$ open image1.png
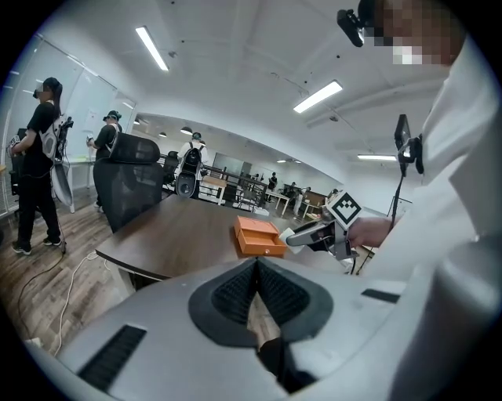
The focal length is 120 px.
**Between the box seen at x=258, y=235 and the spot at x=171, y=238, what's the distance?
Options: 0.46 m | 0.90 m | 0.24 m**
0.46 m

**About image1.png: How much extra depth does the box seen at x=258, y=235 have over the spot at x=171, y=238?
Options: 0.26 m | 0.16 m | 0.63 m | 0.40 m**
0.26 m

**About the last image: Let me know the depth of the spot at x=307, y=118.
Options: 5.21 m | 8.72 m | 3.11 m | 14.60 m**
3.11 m

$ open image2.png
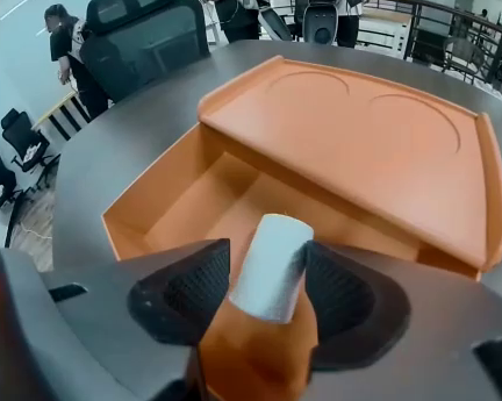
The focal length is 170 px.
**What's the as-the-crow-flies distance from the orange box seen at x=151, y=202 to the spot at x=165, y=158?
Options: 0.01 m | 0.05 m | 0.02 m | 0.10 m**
0.05 m

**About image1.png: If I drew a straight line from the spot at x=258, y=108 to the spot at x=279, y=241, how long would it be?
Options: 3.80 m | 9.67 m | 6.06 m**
3.80 m

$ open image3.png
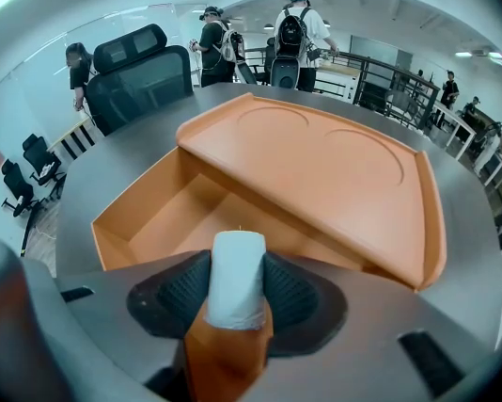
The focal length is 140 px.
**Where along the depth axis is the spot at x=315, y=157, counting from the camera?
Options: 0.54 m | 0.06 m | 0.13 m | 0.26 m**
0.13 m

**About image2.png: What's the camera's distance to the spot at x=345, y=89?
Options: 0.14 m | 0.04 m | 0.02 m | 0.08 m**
0.14 m

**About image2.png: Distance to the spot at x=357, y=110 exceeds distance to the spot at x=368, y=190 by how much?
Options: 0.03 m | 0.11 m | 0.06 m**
0.03 m

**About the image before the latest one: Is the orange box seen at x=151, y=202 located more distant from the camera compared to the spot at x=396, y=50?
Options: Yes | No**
No

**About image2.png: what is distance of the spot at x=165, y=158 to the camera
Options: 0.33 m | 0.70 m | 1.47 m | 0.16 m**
0.16 m

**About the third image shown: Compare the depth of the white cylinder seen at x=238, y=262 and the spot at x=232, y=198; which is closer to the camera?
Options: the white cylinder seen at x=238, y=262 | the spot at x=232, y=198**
the white cylinder seen at x=238, y=262

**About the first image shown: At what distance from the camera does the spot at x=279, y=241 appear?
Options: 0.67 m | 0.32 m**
0.67 m

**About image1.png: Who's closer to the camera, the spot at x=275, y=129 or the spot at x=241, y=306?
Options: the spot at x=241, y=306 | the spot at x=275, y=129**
the spot at x=241, y=306

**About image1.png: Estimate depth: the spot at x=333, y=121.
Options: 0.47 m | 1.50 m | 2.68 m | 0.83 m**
2.68 m

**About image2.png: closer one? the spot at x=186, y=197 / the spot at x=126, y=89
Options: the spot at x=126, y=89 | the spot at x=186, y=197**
the spot at x=186, y=197

